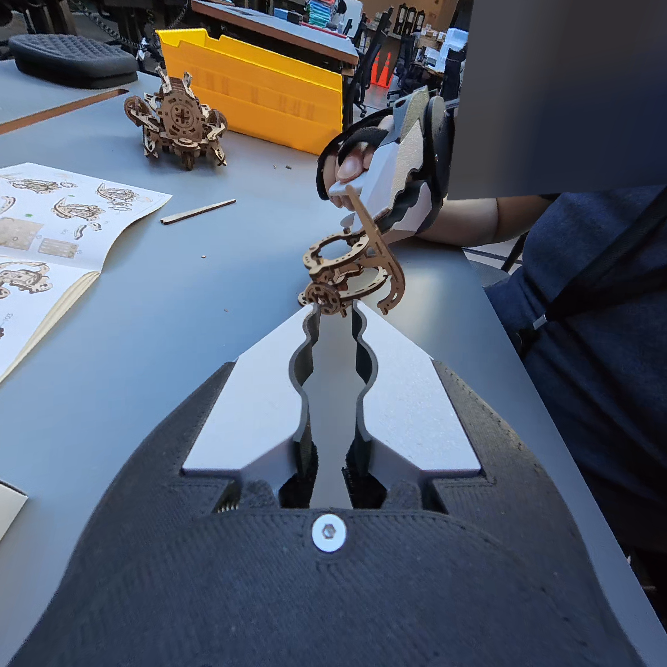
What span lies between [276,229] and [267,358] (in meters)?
0.278

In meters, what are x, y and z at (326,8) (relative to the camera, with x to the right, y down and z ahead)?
(-0.102, -4.945, 4.369)

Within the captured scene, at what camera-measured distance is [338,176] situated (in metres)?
0.206

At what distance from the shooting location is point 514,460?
6.5cm

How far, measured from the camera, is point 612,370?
0.223 m

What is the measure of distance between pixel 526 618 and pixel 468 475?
0.078ft

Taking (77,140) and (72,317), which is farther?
(77,140)

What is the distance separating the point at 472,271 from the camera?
15.04 inches

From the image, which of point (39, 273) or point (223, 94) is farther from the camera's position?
point (223, 94)

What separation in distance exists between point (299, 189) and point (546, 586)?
461 millimetres

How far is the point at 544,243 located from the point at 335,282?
25.3cm

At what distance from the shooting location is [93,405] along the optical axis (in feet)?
0.548

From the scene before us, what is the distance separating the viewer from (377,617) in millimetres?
42

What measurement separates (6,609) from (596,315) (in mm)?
382

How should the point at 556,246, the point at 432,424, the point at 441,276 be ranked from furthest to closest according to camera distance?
the point at 441,276
the point at 556,246
the point at 432,424

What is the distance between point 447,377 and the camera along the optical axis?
8.7 centimetres

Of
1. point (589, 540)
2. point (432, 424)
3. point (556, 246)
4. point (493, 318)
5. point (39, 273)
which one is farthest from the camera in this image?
point (493, 318)

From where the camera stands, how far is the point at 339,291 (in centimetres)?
17.2

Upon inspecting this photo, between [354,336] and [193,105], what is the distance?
39.3 centimetres

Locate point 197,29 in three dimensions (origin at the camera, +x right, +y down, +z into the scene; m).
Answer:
(-0.251, -0.562, 0.535)

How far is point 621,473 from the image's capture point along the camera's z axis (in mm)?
235

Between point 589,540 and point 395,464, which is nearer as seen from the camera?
point 395,464

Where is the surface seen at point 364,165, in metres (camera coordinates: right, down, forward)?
(0.022, -0.120, 0.205)
